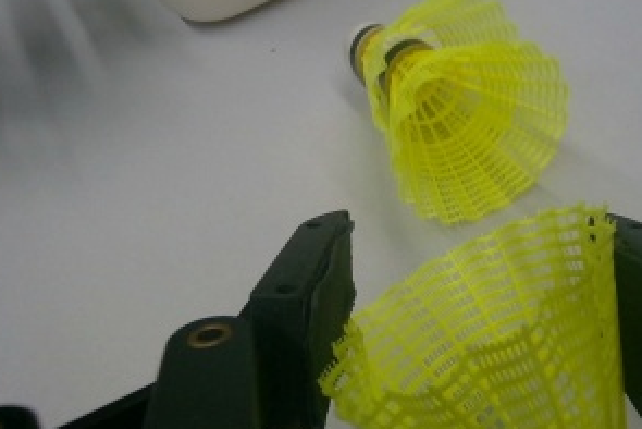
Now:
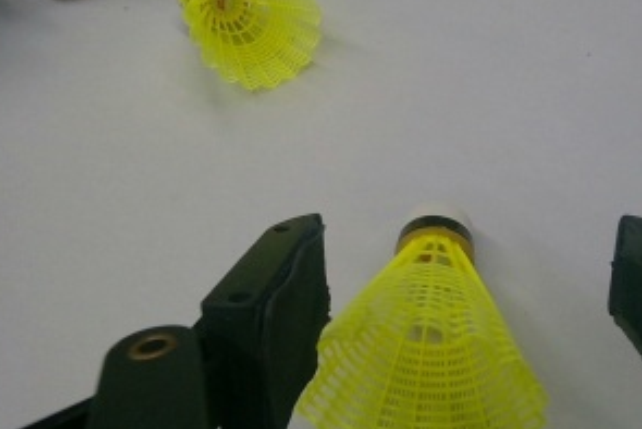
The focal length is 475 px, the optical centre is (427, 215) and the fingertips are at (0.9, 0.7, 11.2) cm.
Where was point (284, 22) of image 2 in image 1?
[498, 119]
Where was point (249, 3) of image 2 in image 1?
[447, 80]
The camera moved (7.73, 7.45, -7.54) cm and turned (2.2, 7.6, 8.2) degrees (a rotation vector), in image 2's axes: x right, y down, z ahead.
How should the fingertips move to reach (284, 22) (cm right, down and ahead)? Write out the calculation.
In image 1: (498, 119)
Lens distortion: small
With the camera's turn undone = (498, 119) rotated by (-2.2, -7.6, -8.2) degrees = (422, 134)
Parallax in x = 422 - 284 = 138 px
Pixels from centre = 422 - 427 = -5 px
Depth = (focal length * move right - pixels from centre * move ahead) / parallax = (475 * 7.73 - (-5) * (-7.54)) / 138 = (3671.75 - 37.7) / 138 = 3634.05 / 138 = 26.3 cm
Right of the camera = (x - centre x) * depth / focal length = (284 - 427) * 26.3 / 475 = -7.9 cm
Down from the camera = (y - centre y) * depth / focal length = (22 - 215) * 26.3 / 475 = -10.7 cm
From the fingertips = (right, down, depth) - fingertips = (-7.9, -10.7, 26.3) - (0.9, 0.7, 11.2) = (-8.8, -11.4, 15.1) cm
Would the fingertips close on that exact spot? no
